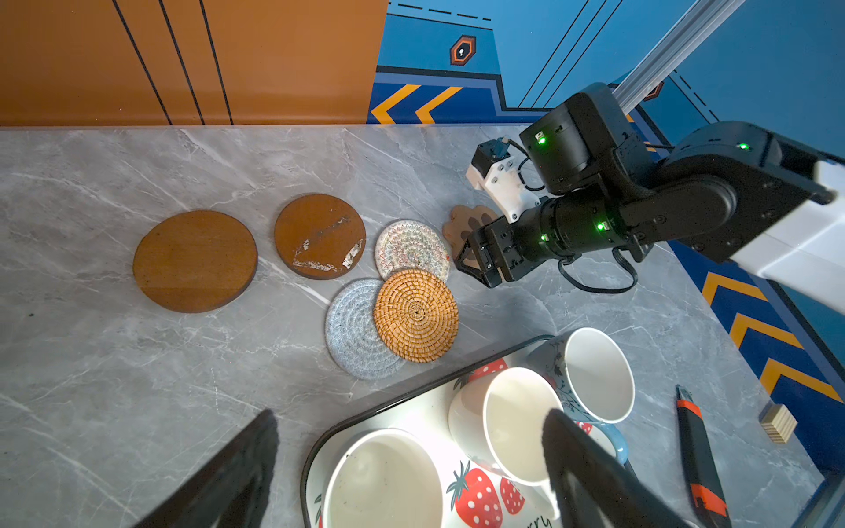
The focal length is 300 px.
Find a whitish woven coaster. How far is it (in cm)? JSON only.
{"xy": [409, 246], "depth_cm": 40.7}
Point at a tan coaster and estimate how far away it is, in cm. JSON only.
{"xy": [195, 265], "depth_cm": 30.8}
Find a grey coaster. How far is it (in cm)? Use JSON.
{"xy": [362, 354], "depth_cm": 32.9}
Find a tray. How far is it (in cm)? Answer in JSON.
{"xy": [418, 411], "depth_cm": 32.2}
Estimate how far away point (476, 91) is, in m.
0.536
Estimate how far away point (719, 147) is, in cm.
19.0
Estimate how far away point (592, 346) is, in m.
0.318
